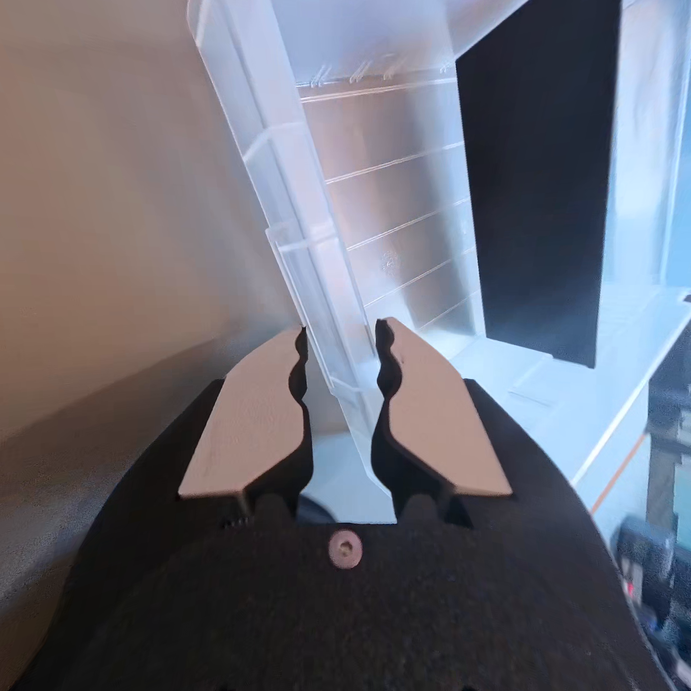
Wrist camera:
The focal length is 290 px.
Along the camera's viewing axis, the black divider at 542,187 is 16.2 centimetres out.
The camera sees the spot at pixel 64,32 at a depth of 10.3 centimetres.
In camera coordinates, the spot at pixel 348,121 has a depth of 16.2 centimetres.
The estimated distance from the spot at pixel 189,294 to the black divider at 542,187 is 19.5 centimetres.
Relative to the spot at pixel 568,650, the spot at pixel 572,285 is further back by 12.6 centimetres.
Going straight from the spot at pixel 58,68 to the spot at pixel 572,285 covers 24.8 centimetres.
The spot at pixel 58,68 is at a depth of 10.3 centimetres.
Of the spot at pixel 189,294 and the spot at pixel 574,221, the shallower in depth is the spot at pixel 189,294.
